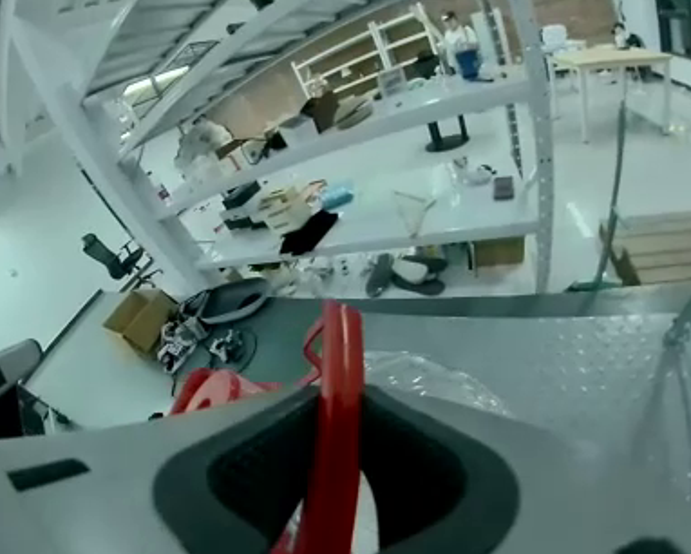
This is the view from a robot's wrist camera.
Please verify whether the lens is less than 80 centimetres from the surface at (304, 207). No.
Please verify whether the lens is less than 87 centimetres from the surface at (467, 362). Yes.
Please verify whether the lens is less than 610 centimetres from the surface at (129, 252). Yes.
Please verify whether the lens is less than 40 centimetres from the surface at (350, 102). No.
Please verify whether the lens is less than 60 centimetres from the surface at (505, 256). No.
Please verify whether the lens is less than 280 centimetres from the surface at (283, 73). No.
